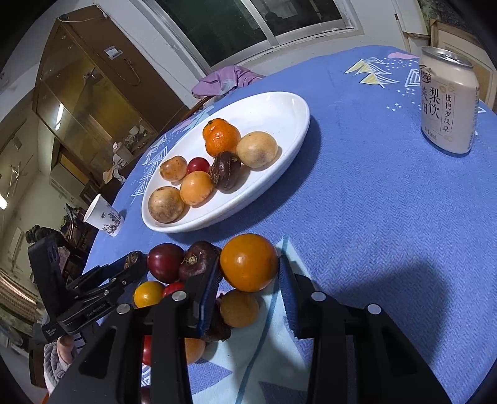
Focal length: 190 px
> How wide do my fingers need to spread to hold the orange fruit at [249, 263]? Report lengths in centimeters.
3.6 centimeters
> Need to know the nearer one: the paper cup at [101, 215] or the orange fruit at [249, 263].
The orange fruit
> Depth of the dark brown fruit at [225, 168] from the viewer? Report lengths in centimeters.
18.2 centimeters
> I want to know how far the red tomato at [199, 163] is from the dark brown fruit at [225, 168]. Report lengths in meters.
0.062 meters
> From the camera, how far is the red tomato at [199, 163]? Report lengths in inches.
8.9 inches
